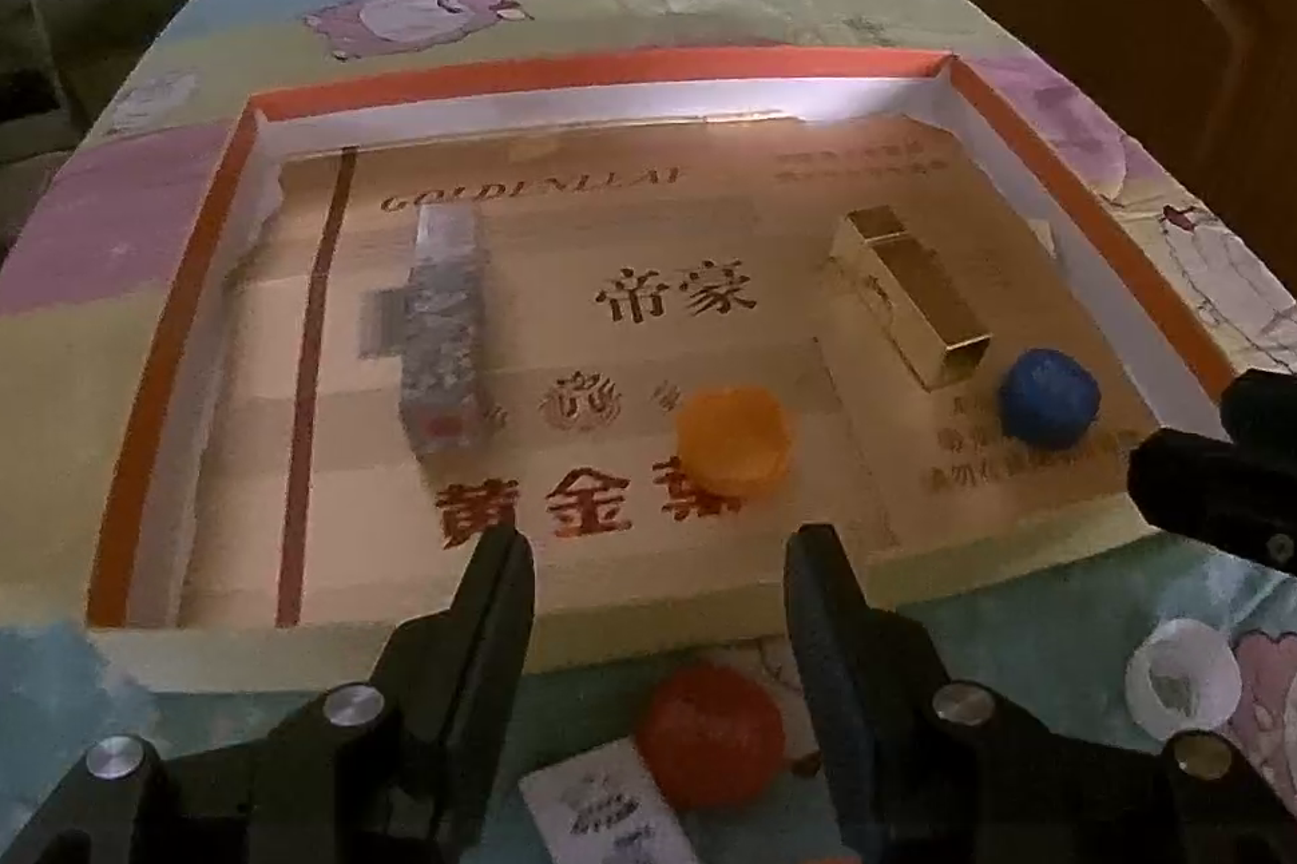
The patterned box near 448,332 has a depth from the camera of 21.0 cm.
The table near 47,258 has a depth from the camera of 25.8 cm.
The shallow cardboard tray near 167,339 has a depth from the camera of 19.6 cm.
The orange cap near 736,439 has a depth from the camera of 20.2 cm.
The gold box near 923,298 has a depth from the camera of 23.1 cm.
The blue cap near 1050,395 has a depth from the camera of 21.4 cm.
